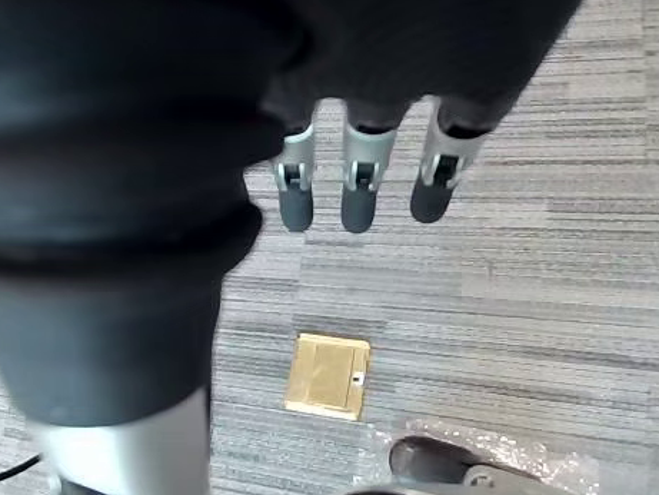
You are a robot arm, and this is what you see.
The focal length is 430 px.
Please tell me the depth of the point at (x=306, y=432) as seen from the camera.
Somewhere near 0.562 metres.
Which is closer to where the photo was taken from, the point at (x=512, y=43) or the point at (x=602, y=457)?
Going with the point at (x=512, y=43).
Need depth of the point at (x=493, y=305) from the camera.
Roughly 0.583 metres.
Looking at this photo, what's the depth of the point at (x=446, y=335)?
I'd say 0.572 metres.
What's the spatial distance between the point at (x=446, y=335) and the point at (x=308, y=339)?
About 0.190 metres.
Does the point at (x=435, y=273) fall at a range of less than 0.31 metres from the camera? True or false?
False
